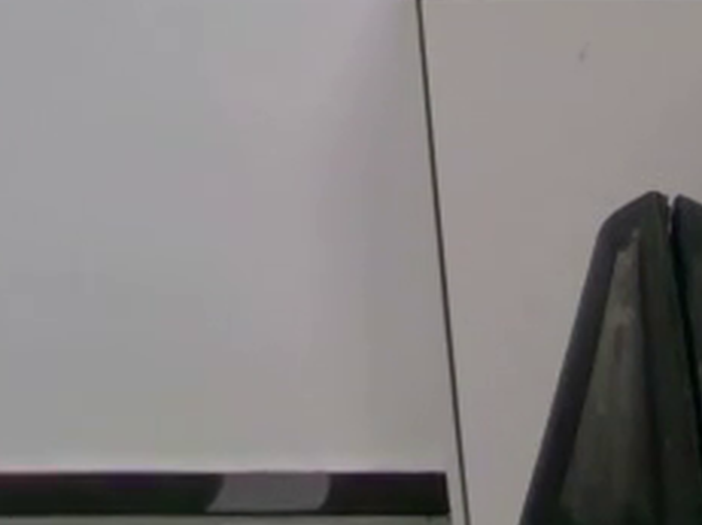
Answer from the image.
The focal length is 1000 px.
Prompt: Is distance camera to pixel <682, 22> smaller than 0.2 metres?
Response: No

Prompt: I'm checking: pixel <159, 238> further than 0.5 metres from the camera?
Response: Yes

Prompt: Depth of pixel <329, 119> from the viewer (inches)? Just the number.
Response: 34.9

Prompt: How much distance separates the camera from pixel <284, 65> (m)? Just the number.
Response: 0.859

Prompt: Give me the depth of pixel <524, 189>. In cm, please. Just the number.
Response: 61.0

